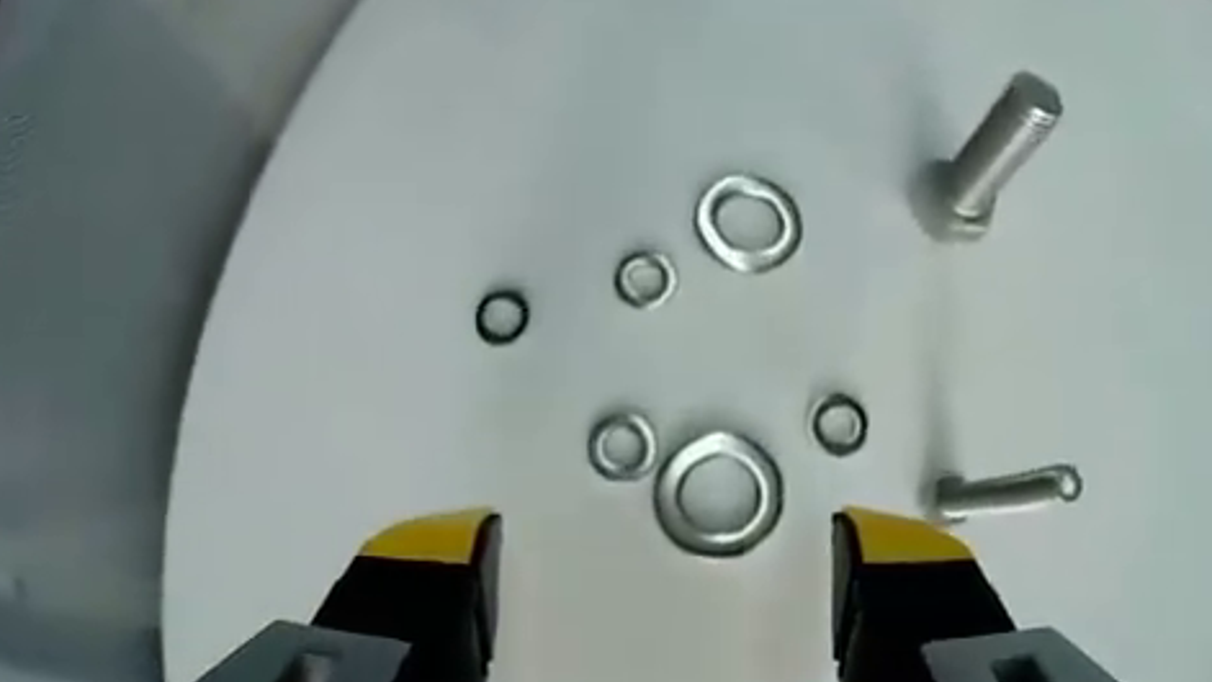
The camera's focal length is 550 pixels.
Measured from the camera, the small washer @ [732, 189] is 18 centimeters away.
For the small washer @ [732, 189], the width is 3 centimeters.
